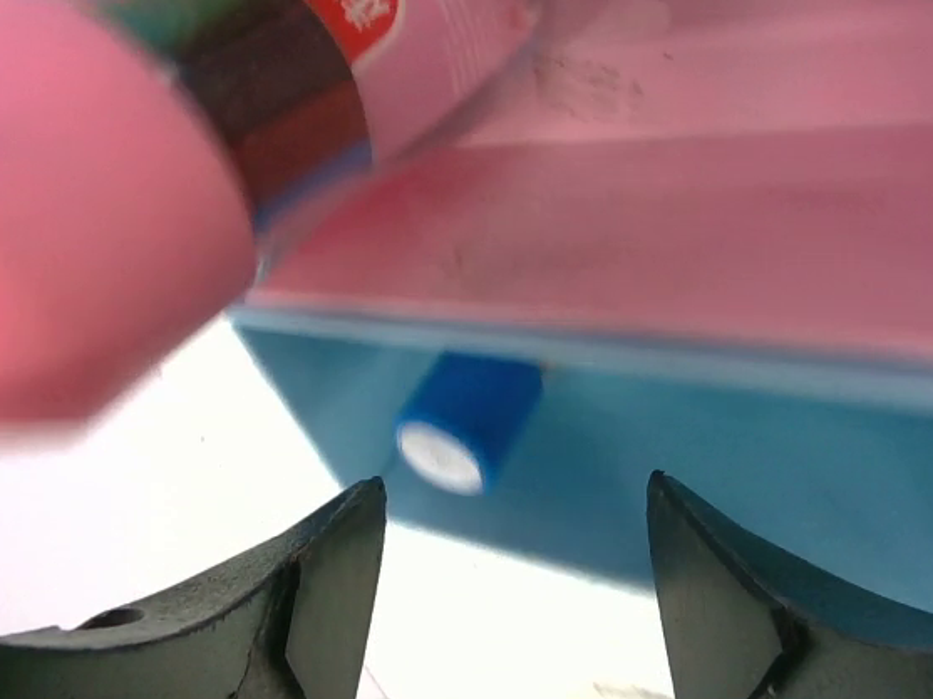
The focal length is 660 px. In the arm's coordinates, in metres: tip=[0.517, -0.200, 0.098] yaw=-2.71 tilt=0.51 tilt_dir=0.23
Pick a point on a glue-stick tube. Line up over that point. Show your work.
Glue-stick tube: at (396, 67)
Going straight down, the gripper lands at: (623, 331)
Gap right in the picture ~ -0.020 m
Gap up in the picture ~ 0.085 m
Picture right, in the arm's axes = (cos(yaw), sin(yaw)) = (cos(-2.71), sin(-2.71)) = (-0.908, -0.418)
Picture up, in the arm's axes = (-sin(yaw), cos(yaw)) = (0.418, -0.908)
Move = gap right * picture right + gap up * picture up = -0.020 * (-0.908, -0.418) + 0.085 * (0.418, -0.908) = (0.054, -0.069) m
New position = tip + move = (0.517, -0.200) + (0.054, -0.069) = (0.571, -0.269) m
Length of the move = sqrt(0.054**2 + (-0.069)**2) = 0.088 m
Already lined up (within 0.02 m)? 0.088 >= 0.02, so no
